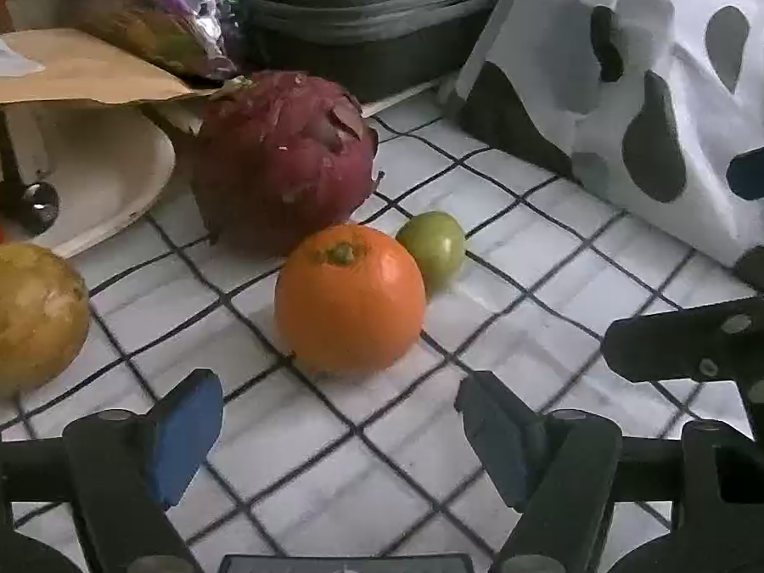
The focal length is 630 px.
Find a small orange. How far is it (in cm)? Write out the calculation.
Location: (351, 289)
Edge pixels: (275, 298), (425, 298)
Apparent size = 425 - 275 = 150 px
Real size ≈ 4.9 cm
Depth = focal length × real size / apparent size = 630 × 4.9 / 150 = 20.6 cm
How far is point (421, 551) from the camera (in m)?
0.171
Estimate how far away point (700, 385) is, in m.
0.210
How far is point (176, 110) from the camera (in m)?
0.319
